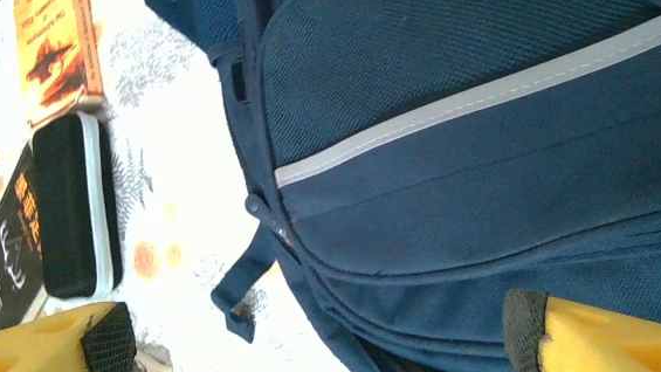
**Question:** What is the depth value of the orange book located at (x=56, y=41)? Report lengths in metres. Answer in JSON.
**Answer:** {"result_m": 0.473}

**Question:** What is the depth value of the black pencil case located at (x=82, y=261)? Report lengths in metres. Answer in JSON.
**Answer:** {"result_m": 0.394}

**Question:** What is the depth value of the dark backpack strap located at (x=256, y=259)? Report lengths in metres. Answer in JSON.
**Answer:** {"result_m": 0.324}

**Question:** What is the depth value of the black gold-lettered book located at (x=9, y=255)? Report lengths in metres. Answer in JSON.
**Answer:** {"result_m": 0.533}

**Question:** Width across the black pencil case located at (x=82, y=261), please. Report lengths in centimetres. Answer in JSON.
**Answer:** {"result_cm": 6.9}

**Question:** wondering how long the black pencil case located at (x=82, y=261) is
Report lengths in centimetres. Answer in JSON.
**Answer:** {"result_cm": 16.5}

